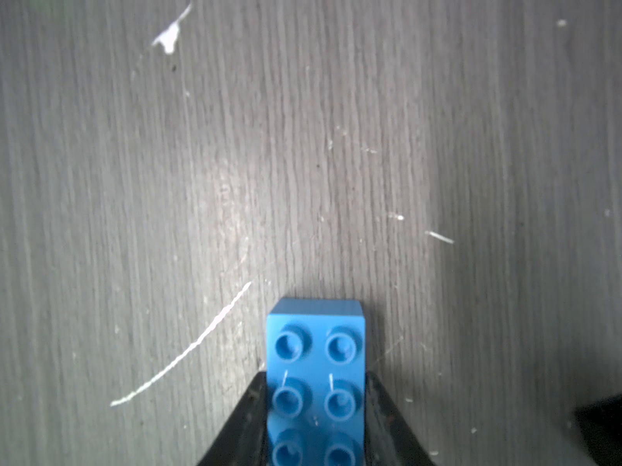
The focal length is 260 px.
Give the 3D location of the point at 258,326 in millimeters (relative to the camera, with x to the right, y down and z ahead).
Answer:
(-21, 35, 105)

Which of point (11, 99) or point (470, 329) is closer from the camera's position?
point (470, 329)

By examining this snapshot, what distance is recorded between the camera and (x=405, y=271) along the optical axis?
0.097 meters

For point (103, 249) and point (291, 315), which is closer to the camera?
point (291, 315)

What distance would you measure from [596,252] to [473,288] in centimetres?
4.3

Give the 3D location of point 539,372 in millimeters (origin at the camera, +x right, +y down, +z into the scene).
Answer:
(84, 48, 92)

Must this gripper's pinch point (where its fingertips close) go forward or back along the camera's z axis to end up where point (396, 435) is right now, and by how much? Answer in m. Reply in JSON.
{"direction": "back", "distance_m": 0.032}

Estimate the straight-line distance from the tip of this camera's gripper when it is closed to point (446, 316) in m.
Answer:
0.051

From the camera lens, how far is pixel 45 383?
0.118 m

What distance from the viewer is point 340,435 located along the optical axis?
82mm

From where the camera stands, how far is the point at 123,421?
0.373ft

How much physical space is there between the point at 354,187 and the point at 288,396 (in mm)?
72

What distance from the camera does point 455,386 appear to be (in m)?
0.095

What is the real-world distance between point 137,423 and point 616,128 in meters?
0.211

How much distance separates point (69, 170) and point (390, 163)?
132mm

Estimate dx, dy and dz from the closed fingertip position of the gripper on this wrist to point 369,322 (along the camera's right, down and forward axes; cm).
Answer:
(1.8, -1.9, 0.4)

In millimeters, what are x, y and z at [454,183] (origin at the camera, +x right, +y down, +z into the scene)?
(53, -17, 94)

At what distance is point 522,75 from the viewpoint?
0.295ft

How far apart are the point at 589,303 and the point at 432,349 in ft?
0.187

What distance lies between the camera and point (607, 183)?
87mm

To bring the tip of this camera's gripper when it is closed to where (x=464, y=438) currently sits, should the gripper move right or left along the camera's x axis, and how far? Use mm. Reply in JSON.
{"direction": "right", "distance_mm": 54}

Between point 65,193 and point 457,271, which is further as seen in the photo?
point 65,193

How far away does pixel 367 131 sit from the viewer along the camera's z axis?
0.097m

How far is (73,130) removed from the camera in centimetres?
11.3

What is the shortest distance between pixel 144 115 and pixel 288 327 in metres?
0.097
